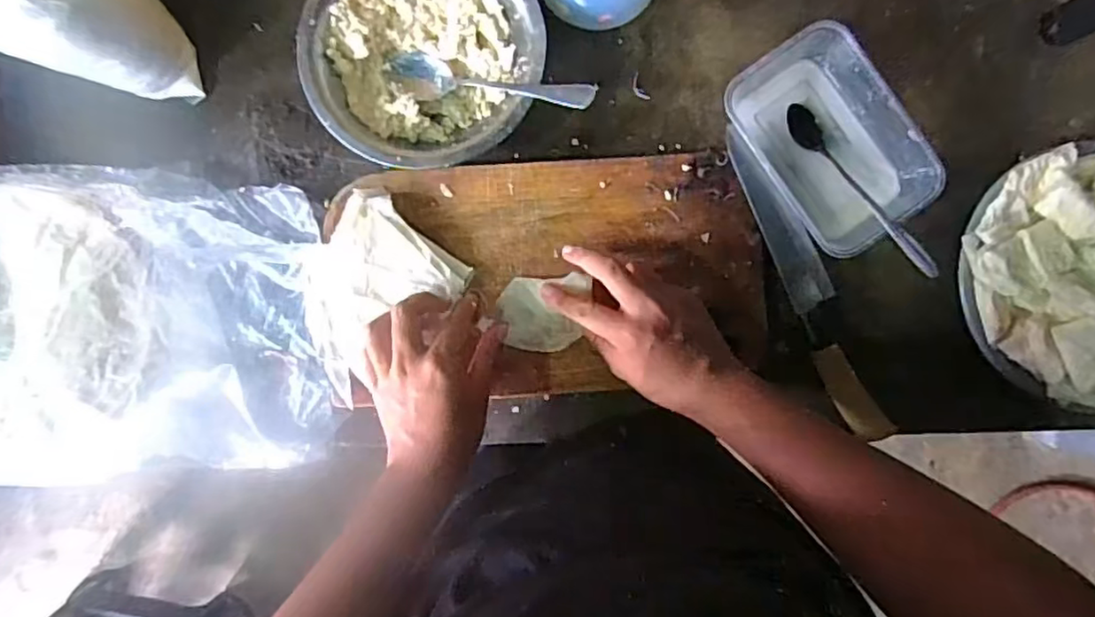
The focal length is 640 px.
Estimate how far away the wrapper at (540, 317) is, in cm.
51.8
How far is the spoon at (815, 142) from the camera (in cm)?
52.4
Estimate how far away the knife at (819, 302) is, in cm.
52.6
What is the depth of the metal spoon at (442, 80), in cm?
51.1
